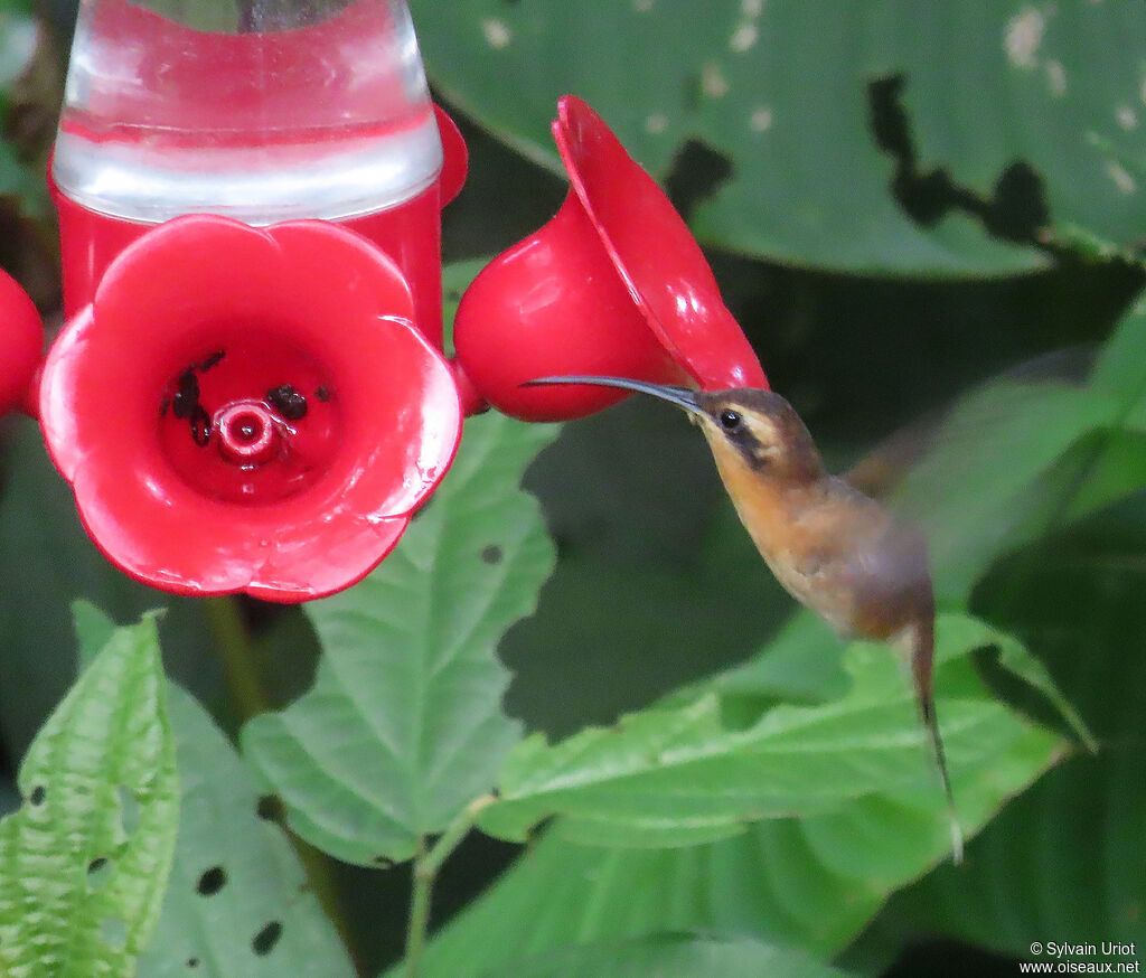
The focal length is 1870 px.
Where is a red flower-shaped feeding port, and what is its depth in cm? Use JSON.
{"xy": [250, 407], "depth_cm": 23.5}
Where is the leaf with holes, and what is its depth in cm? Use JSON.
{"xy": [777, 756], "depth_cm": 32.3}
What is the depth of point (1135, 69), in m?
0.384
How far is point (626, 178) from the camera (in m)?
0.250
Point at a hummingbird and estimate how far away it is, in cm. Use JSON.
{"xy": [818, 530], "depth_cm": 27.9}
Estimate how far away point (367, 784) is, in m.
0.333
